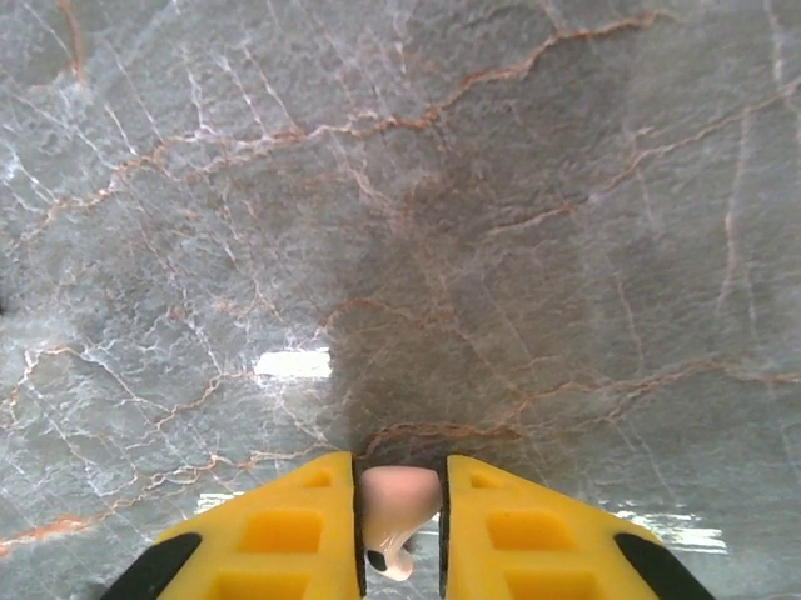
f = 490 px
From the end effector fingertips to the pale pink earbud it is 0.6 cm.
